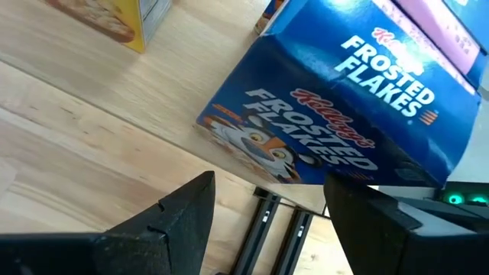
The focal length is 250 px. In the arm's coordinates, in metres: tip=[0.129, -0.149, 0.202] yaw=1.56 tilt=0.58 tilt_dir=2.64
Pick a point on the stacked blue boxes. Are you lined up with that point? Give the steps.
Stacked blue boxes: at (344, 99)
Where the gripper would land: (233, 177)
Gap right in the picture ≈ -0.004 m
Gap up in the picture ≈ 0.021 m
Picture right, in the arm's axes = (cos(yaw), sin(yaw)) = (cos(1.56), sin(1.56)) = (0.011, 1.000)
Picture up, in the arm's axes = (-sin(yaw), cos(yaw)) = (-1.000, 0.011)
Move = gap right · picture right + gap up · picture up = -0.004 · (0.011, 1.000) + 0.021 · (-1.000, 0.011) = (-0.021, -0.004) m
Target = tip + move = (0.129, -0.149) + (-0.021, -0.004) = (0.108, -0.153) m
Length of the move = √((-0.021)² + (-0.004)²) = 0.021 m
Lined up (within 0.02 m)? 0.021 ≥ 0.02, so no
